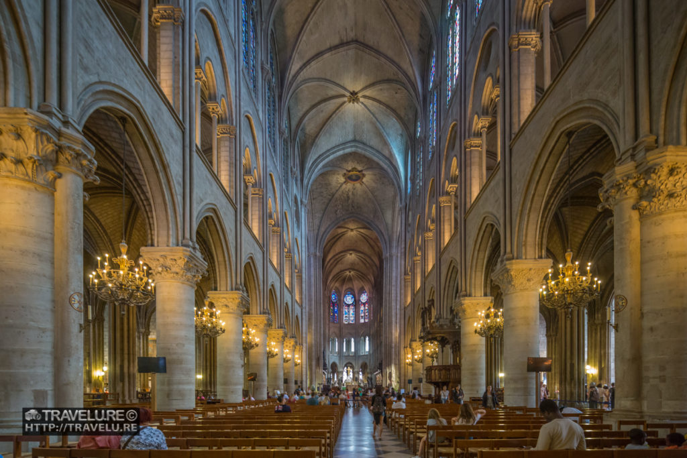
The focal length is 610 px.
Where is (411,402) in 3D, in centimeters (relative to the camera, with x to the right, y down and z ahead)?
(261, 667, 2339)

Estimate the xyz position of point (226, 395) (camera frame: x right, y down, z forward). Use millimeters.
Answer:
(-4081, 5823, 21234)

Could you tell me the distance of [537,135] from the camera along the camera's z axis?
1484cm

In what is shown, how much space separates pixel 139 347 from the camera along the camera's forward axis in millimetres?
34406

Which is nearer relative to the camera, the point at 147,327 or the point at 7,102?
the point at 7,102

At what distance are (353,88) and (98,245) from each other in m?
22.1

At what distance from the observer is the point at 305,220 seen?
50594 millimetres

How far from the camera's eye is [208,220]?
1944cm

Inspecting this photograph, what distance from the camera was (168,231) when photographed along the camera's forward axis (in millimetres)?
14766

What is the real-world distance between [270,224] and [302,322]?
58.6 feet

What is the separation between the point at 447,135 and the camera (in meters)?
27.3

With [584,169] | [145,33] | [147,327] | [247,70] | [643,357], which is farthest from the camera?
[147,327]

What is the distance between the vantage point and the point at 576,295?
13.2 meters

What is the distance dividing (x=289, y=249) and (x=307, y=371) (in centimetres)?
1543

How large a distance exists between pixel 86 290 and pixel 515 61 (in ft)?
74.0

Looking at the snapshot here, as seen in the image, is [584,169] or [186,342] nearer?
[186,342]

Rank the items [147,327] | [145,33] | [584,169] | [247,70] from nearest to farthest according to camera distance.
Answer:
[145,33]
[584,169]
[247,70]
[147,327]

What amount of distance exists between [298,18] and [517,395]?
80.4 feet

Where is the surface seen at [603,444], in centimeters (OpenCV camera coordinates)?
(328, 272, 768)

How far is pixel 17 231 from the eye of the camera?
791 centimetres

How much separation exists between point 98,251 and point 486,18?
57.1 feet

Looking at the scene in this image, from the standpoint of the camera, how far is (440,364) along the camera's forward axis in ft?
98.5
